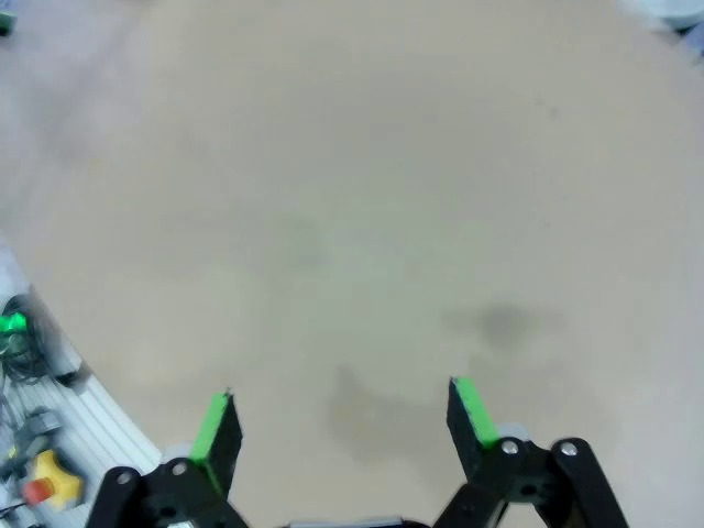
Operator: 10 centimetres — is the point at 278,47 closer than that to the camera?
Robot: No.
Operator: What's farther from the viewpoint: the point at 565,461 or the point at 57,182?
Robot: The point at 57,182.
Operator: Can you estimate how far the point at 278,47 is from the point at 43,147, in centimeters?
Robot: 31.7 centimetres.
